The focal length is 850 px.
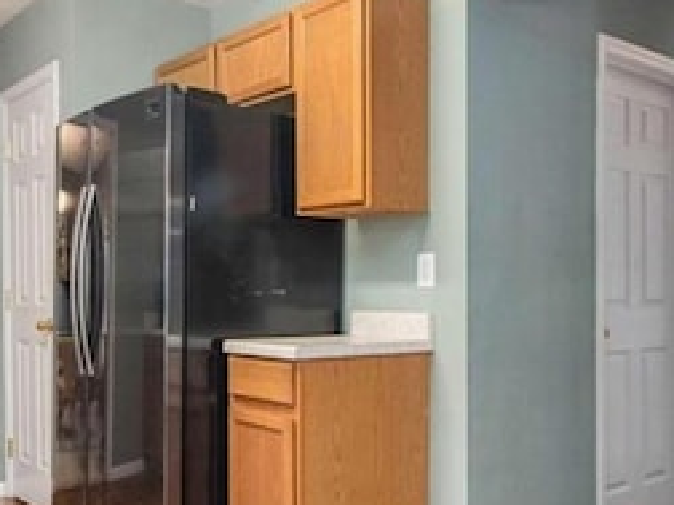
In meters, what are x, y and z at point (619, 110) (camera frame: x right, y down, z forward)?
(1.14, -0.57, 3.72)

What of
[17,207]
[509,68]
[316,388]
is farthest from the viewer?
[17,207]

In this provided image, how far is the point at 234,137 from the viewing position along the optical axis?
9.62 feet

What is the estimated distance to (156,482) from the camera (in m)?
2.75

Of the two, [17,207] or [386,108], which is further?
[17,207]

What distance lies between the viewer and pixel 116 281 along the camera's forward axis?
2.90 meters

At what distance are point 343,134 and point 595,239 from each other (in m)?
1.15

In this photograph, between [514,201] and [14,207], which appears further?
[14,207]

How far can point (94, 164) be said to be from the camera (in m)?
3.04

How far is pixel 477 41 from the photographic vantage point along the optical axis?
116 inches

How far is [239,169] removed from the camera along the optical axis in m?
2.94

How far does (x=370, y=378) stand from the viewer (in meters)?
2.76

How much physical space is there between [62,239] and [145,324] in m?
0.63

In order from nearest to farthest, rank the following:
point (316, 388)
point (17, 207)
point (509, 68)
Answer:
1. point (316, 388)
2. point (509, 68)
3. point (17, 207)

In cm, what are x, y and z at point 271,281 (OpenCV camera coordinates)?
(-24, 11, 304)

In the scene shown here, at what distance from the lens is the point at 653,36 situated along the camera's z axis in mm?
3781

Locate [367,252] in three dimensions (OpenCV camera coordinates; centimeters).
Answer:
(10, 1, 319)

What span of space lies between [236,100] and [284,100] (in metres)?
0.24

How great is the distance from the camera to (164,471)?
2.74 m

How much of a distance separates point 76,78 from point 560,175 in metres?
2.00

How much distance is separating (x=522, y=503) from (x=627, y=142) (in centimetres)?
162

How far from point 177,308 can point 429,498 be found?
1.09 m

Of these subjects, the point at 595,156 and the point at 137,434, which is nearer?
the point at 137,434
